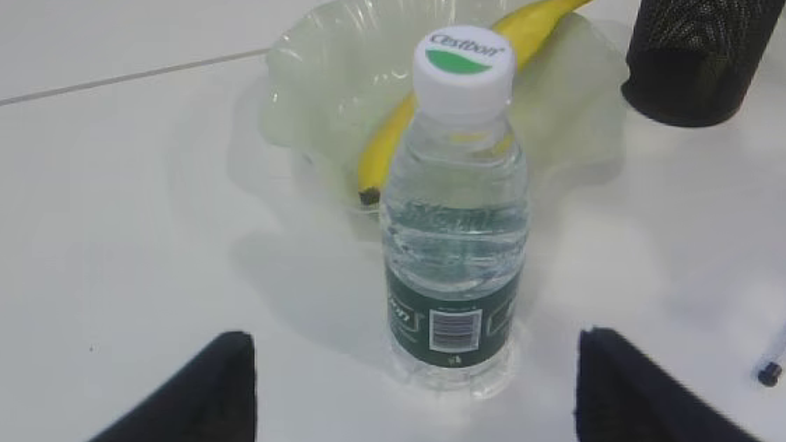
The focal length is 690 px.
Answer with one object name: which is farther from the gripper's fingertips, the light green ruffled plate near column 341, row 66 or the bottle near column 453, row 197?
the light green ruffled plate

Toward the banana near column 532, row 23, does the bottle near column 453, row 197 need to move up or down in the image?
up

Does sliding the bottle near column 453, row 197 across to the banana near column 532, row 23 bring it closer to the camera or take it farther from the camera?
farther

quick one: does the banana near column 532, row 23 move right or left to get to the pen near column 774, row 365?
right

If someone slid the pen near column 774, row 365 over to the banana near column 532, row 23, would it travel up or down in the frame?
up

